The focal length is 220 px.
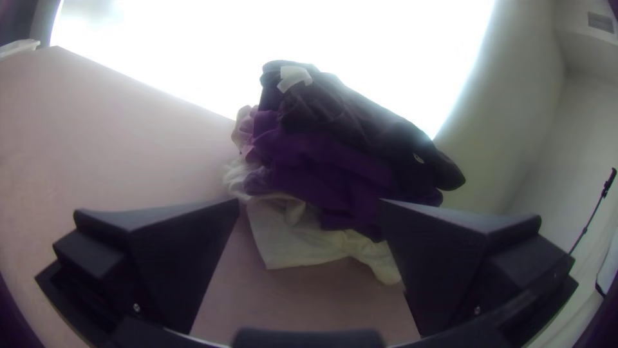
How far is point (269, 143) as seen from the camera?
209mm

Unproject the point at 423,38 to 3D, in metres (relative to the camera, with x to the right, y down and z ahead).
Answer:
(0.379, -0.363, 0.598)

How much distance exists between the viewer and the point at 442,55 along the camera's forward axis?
620 mm

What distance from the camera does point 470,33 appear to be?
1.906ft

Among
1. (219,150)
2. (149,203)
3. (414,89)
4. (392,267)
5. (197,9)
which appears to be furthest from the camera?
(414,89)

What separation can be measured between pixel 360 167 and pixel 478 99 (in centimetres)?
79.7

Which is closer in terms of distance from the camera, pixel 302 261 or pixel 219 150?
pixel 302 261

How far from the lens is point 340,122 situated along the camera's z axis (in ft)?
0.755

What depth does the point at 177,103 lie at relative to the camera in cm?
46.1

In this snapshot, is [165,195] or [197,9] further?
[197,9]

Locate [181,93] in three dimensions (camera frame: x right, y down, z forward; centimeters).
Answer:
(-35.7, -15.2, 52.7)

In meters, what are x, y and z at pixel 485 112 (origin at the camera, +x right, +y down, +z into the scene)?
(0.737, -0.149, 0.706)

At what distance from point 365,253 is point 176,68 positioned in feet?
2.352

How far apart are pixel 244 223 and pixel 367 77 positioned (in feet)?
1.860

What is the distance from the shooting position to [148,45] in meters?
0.539

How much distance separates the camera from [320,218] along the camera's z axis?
25.4 centimetres

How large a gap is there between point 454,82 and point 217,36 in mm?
823

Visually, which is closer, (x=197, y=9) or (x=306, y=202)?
(x=306, y=202)

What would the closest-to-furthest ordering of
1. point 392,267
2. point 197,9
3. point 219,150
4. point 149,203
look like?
point 149,203 < point 392,267 < point 219,150 < point 197,9

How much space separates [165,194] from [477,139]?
104.2cm

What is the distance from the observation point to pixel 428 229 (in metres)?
0.063

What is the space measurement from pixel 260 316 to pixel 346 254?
155 mm

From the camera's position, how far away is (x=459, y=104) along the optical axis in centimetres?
69.2
